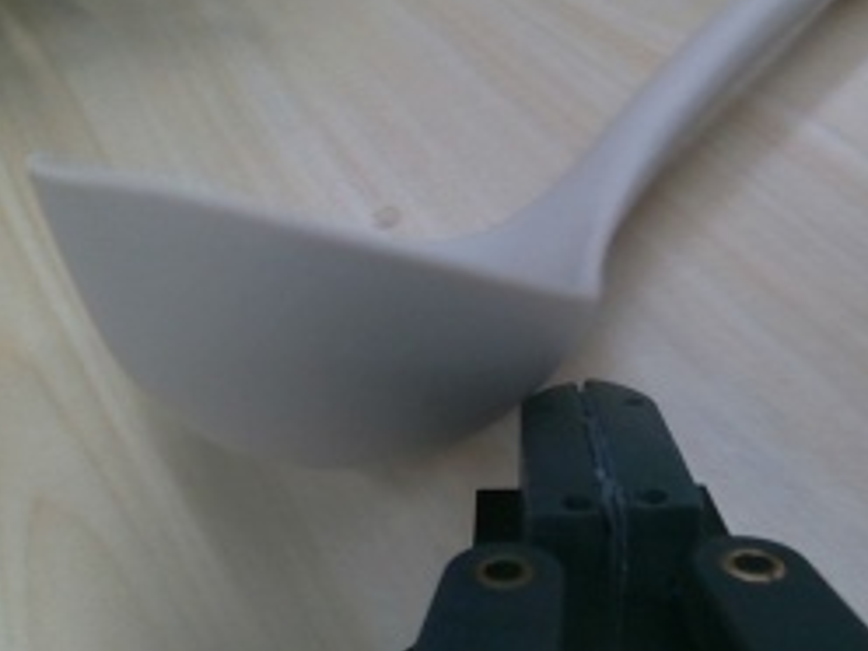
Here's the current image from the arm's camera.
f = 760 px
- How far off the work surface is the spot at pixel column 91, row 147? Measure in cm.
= 0.0
